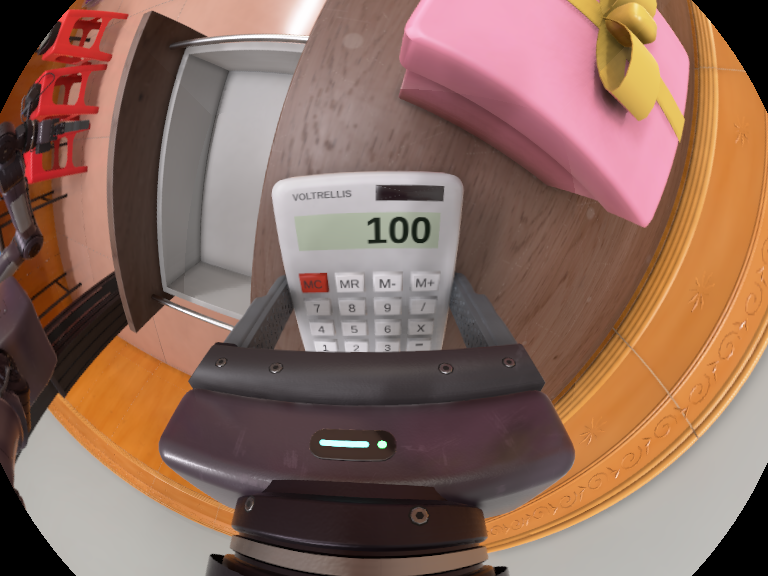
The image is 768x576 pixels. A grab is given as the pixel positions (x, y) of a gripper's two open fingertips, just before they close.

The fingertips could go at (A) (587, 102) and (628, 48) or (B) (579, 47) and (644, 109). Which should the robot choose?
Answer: B

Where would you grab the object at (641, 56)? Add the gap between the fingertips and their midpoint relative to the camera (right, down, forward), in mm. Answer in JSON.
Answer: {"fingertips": [[555, 16], [655, 134]], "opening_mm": 66, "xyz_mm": [88, -79, 42]}

